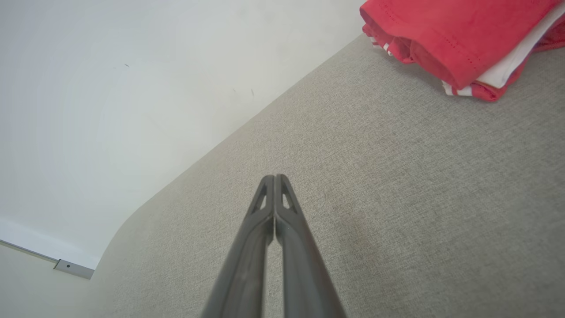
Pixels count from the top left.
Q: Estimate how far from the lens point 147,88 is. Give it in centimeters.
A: Approx. 53.5 centimetres.
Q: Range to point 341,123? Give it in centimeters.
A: Approx. 22.8 centimetres.
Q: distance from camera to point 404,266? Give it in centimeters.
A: Approx. 12.9 centimetres.
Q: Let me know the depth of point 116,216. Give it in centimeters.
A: Approx. 80.7 centimetres.
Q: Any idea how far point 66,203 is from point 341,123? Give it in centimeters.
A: Approx. 98.9 centimetres.
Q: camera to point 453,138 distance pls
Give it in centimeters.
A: Approx. 14.9 centimetres.
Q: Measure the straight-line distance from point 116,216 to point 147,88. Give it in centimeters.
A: Approx. 54.6 centimetres.
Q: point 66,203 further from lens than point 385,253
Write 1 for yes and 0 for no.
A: 1
